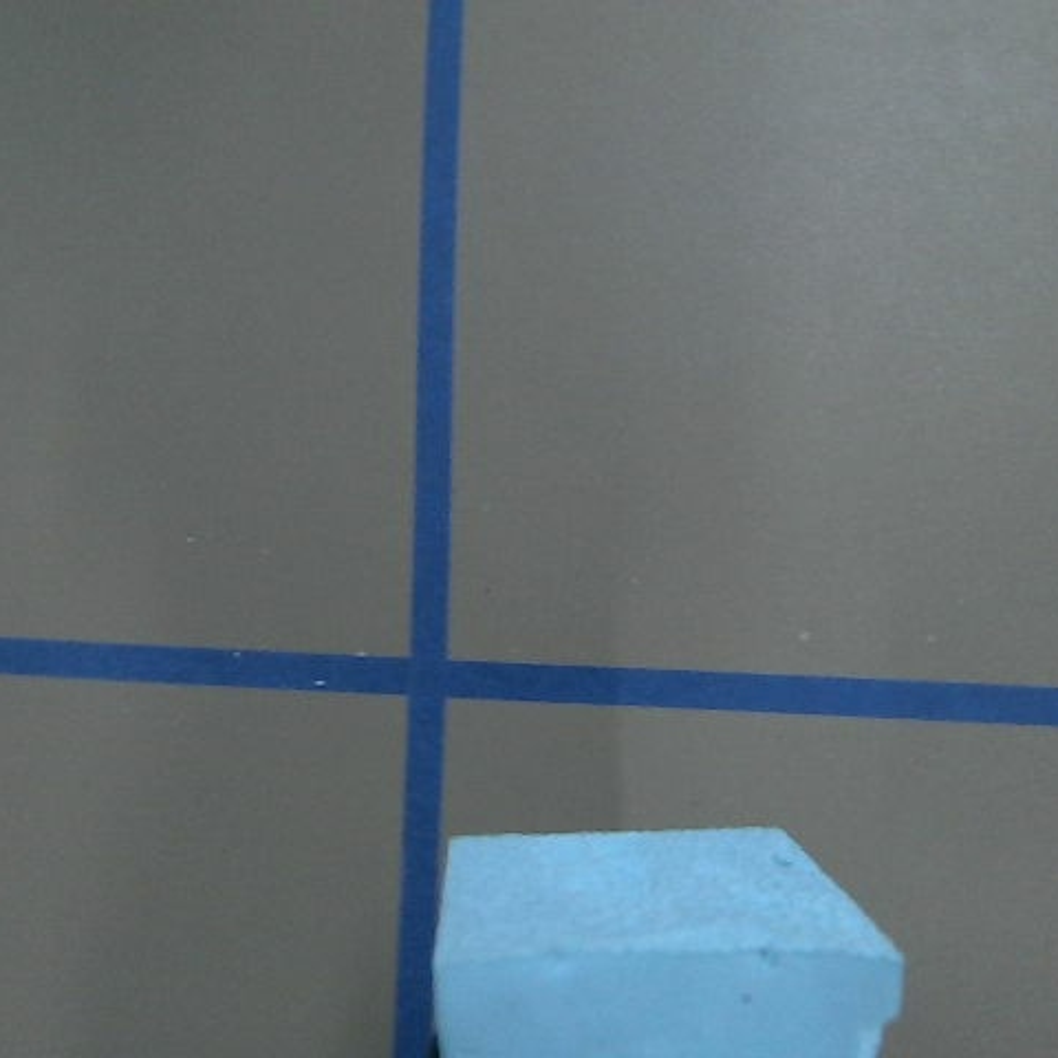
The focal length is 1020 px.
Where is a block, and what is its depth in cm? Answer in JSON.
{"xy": [649, 942], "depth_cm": 12.3}
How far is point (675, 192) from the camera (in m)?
0.28
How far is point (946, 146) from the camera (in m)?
0.28
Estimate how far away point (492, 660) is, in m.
0.27
